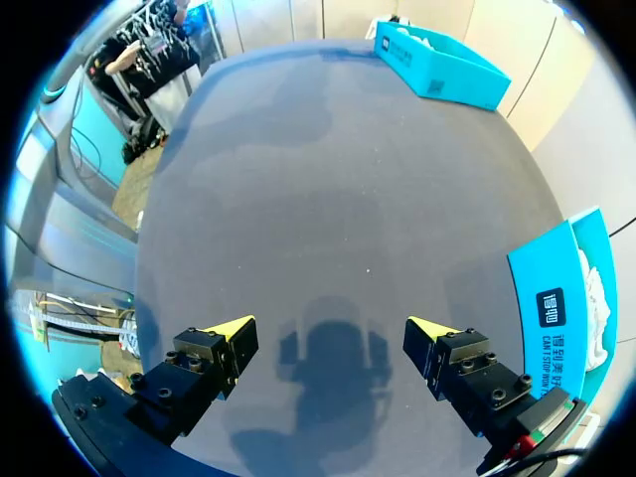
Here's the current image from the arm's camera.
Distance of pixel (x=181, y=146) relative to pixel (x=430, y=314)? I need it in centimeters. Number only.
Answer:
57.4
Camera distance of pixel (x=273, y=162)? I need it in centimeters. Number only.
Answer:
31.3
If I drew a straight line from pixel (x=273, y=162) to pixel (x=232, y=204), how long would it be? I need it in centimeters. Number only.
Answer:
9.5
